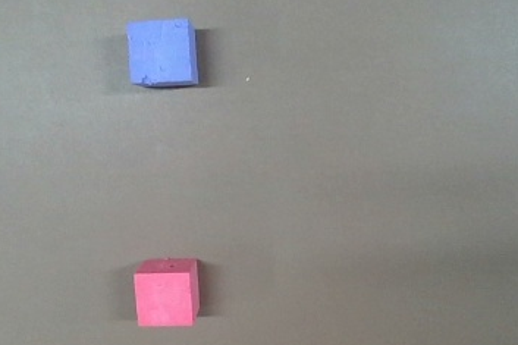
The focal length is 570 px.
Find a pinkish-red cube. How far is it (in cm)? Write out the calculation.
Pixel: (166, 281)
Opposite edges: (166, 259), (166, 325)
Apparent size = 325 − 259 = 66 px
Physical size ≈ 7.2 cm
Distance = focal length × physical size ÷ apparent size = 570 × 7.2 ÷ 66 = 62.2 cm
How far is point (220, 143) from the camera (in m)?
0.623
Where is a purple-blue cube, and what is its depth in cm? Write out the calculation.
Pixel: (163, 53)
Opposite edges: (160, 19), (164, 85)
Apparent size = √((164 − 160)² + (85 − 19)²) = 66 px
Physical size ≈ 6.3 cm
Distance = focal length × physical size ÷ apparent size = 570 × 6.3 ÷ 66 = 54.4 cm
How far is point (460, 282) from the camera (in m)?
0.639
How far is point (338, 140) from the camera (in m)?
0.616
